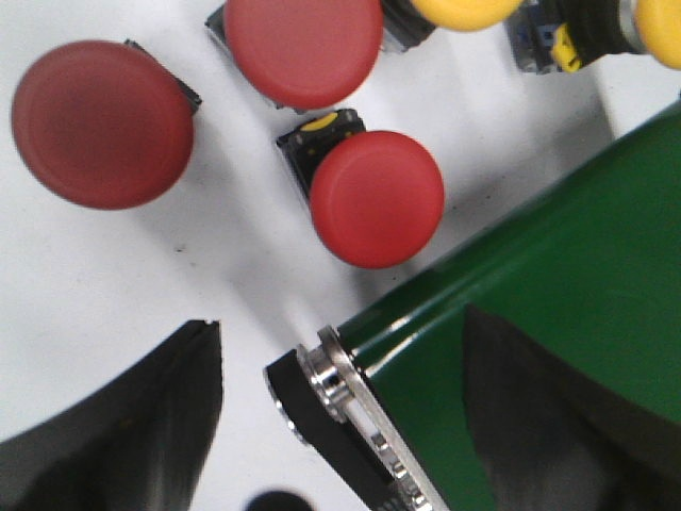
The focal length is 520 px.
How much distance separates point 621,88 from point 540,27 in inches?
2.64

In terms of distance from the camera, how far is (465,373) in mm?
125

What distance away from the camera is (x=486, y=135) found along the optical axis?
0.226 meters

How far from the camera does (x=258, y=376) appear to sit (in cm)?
22.8

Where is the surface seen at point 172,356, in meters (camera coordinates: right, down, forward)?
(-0.031, 0.023, 0.098)

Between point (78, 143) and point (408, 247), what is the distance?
0.085 metres

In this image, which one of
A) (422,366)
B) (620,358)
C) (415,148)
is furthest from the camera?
(620,358)

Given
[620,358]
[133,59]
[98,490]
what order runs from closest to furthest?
[98,490] < [133,59] < [620,358]

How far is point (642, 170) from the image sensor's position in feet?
0.554

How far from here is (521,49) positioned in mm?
213

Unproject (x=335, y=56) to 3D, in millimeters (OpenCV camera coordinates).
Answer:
(-1, -43, 127)

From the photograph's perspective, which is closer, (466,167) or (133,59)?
(133,59)

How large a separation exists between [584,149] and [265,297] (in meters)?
0.158

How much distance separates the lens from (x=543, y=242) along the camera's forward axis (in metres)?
0.165

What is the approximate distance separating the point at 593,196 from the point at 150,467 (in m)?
0.147

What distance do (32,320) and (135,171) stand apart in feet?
0.371

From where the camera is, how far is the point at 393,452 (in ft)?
0.582

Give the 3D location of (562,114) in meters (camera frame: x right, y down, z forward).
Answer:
(0.098, -0.052, 0.232)

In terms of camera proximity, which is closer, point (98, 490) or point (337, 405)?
point (98, 490)

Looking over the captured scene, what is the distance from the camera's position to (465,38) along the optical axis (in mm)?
213

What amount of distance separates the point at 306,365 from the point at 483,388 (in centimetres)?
6.3

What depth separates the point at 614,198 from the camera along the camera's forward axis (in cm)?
16.8
